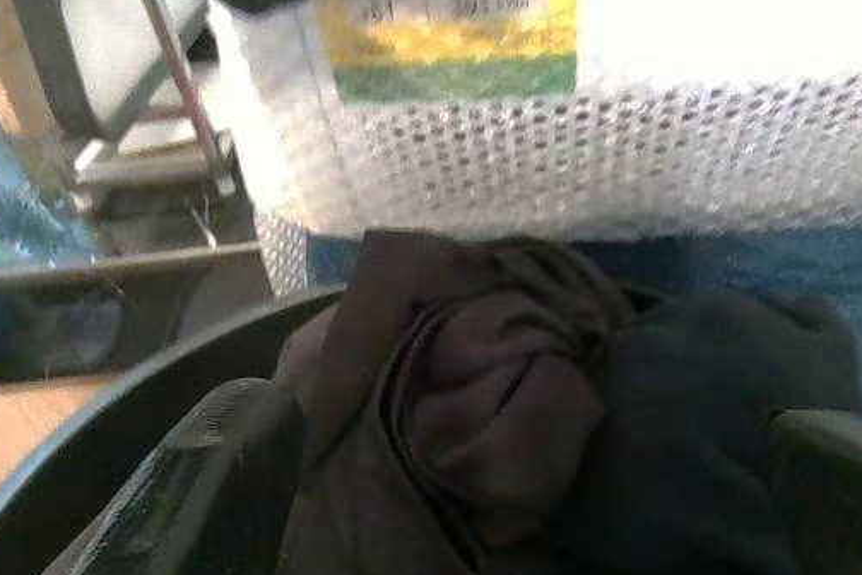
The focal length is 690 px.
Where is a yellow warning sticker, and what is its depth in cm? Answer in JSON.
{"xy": [423, 16], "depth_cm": 21.5}
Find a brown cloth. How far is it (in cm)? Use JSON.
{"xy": [454, 408], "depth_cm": 19.1}
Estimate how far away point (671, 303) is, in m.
0.222
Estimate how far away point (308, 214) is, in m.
0.283
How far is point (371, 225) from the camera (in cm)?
28.2
